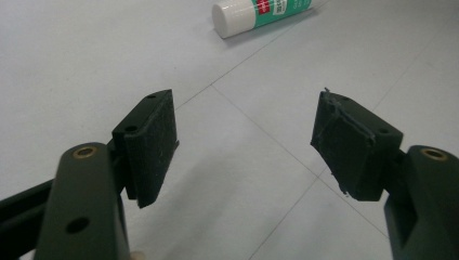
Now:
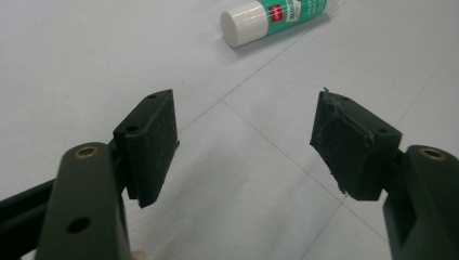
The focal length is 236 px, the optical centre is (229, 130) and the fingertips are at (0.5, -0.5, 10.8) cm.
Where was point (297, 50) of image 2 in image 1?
[283, 41]
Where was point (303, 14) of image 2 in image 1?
[290, 8]
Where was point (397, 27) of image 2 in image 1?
[379, 22]
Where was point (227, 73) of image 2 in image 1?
[217, 61]
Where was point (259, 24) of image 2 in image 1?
[247, 17]
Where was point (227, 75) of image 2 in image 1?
[217, 63]
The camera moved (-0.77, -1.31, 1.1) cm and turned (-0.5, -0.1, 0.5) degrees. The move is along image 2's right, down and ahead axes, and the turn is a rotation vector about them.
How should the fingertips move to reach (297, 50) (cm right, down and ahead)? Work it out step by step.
Match in image 1: (283, 41)
Lens distortion: small
Corrected for the turn = (283, 41) rotated by (0.5, 0.1, -0.5) degrees = (283, 38)
Shift in x = 283 − 297 = -14 px
Pixels from centre = 283 − 229 = 54 px
Depth = (focal length × move right − pixels from centre × move ahead) / shift = (236 × (-0.77) − 54 × 1.1) / (-14) = (-181.72 − 59.4) / (-14) = -241.12 / (-14) = 17.2 cm
Right of the camera = (x − centre x) × depth / focal length = (297 − 229) × 17.2 / 236 = 5.0 cm
Down from the camera = (y − centre y) × depth / focal length = (50 − 130) × 17.2 / 236 = -5.8 cm
Offset = (right, down, depth) − fingertips = (5.0, -5.8, 17.2) − (0.5, -0.5, 10.8) = (4.5, -5.3, 6.4) cm
Between the fingers? no
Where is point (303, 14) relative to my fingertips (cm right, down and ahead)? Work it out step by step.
Match in image 1: (290, 8)
Lens distortion: small, but the shift is too small to rely on once the turn is undone
Depth by eye ≈ 17.8 cm
Right of the camera = (x − centre x) × depth / focal length = (303 − 229) × 17.8 / 236 = 5.6 cm
Down from the camera = (y − centre y) × depth / focal length = (14 − 130) × 17.8 / 236 = -8.7 cm
Offset = (right, down, depth) − fingertips = (5.6, -8.7, 17.8) − (0.5, -0.5, 10.8) = (5.1, -8.2, 7.0) cm
Between the fingers? no
